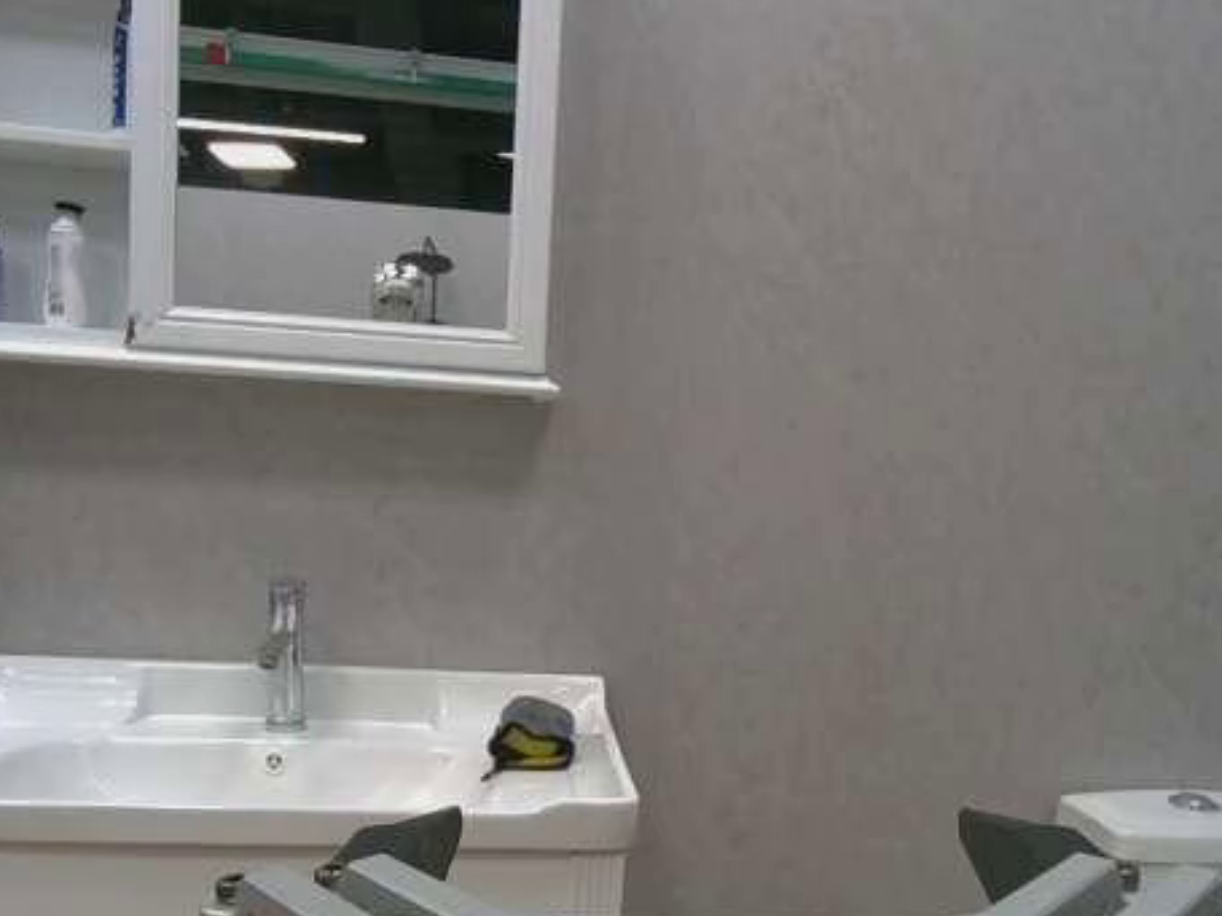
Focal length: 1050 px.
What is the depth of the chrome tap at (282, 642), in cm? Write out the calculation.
Actual span ≈ 19.1 cm
Edge pixels: (282, 578), (282, 729)
Apparent span = 729 - 578 = 151 px
Distance = focal length × actual span / apparent span = 1050 × 19.1 / 151 = 132.8 cm
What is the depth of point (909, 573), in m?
1.472
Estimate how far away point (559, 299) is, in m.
1.366
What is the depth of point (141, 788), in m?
1.184
